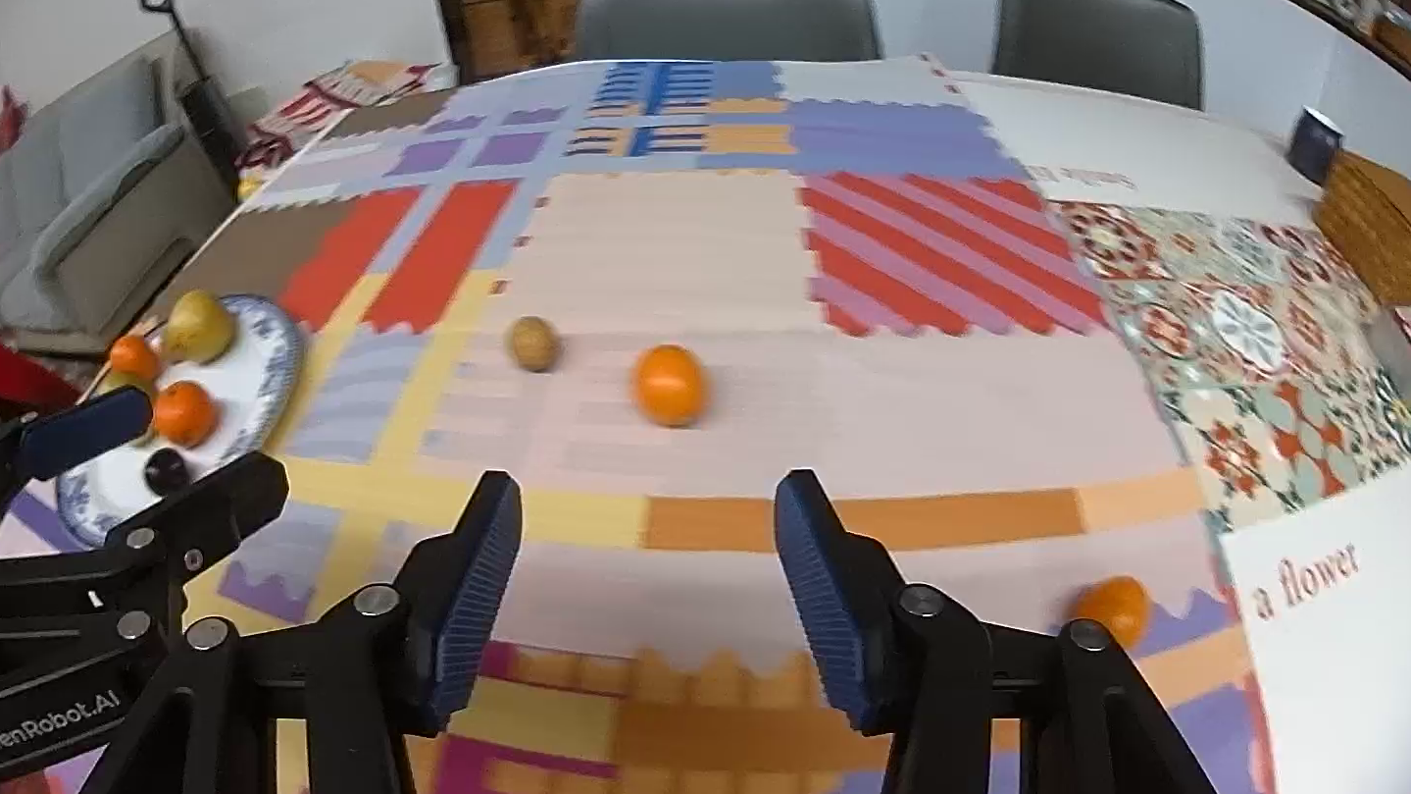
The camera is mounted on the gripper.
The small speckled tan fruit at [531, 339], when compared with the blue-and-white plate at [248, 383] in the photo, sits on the right.
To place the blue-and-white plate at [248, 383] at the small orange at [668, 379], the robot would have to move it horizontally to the right in the image.
